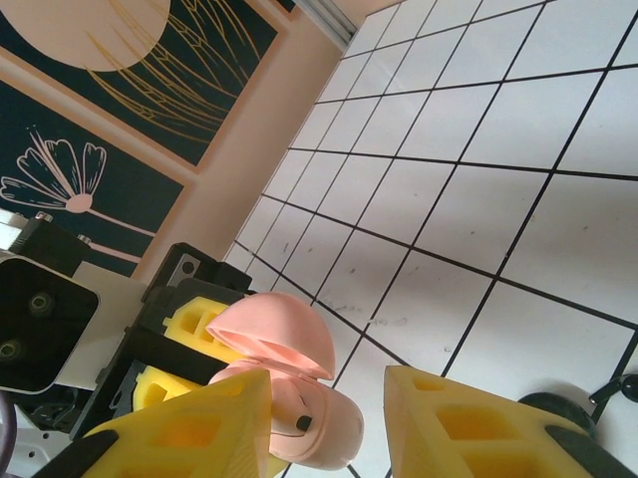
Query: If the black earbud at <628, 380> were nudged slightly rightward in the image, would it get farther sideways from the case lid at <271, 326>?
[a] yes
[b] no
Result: [a] yes
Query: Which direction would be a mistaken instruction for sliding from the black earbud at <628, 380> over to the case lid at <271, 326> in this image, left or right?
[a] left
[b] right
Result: [b] right
